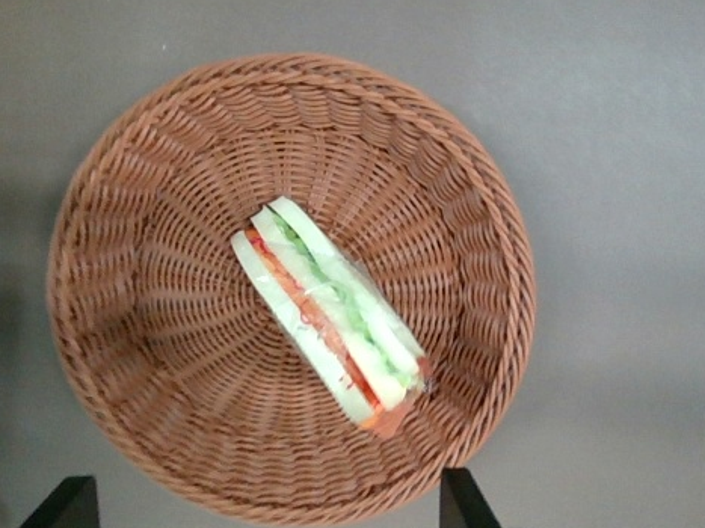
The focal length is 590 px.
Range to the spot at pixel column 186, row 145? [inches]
Somewhere near 14.3 in.

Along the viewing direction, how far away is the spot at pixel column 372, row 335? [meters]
That's 0.299 m.

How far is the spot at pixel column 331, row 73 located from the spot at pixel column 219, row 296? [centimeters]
I get 16.1 cm.

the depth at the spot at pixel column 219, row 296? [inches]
15.3 in, roughly.

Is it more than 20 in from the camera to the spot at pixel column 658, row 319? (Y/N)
N.

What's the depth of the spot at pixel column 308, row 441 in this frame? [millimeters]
Estimated at 413 mm.

